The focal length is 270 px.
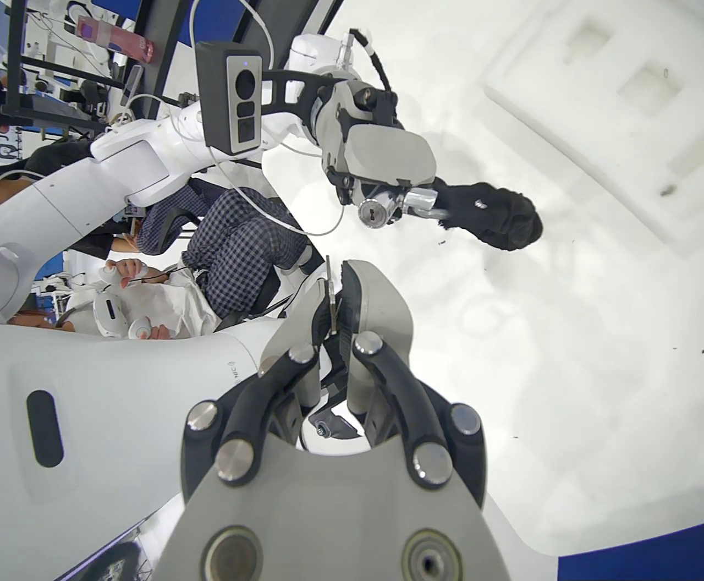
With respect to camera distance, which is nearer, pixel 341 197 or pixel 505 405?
pixel 341 197

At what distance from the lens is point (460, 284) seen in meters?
0.424

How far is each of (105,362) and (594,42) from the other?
67.9cm

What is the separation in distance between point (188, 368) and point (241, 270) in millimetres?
565

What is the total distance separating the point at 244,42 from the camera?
1.009 meters

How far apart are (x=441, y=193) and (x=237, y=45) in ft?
0.549

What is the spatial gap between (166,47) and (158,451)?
1.002 m

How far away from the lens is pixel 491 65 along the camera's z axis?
1.051 feet

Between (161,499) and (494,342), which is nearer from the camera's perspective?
(161,499)

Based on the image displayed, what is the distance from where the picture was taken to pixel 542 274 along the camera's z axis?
35.5cm

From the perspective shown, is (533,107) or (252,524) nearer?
(252,524)

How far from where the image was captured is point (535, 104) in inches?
11.98

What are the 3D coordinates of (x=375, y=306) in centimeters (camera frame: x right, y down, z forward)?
(1.2, 1.0, 10.1)

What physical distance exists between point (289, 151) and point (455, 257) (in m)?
0.453

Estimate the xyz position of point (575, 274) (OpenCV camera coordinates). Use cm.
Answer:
(31.2, -0.9, 33.2)

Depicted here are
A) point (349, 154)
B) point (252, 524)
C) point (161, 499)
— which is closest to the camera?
point (252, 524)

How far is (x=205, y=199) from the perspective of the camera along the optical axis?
1.138 m

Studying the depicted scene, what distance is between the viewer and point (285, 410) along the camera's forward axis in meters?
0.076

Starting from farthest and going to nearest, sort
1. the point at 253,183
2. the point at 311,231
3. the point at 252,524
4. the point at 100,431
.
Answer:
the point at 253,183, the point at 311,231, the point at 100,431, the point at 252,524

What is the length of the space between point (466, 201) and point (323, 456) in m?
0.155

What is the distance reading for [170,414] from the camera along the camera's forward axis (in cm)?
31.8

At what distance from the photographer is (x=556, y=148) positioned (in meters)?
0.326

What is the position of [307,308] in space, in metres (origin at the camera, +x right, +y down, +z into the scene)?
(-0.015, 0.012, 0.109)
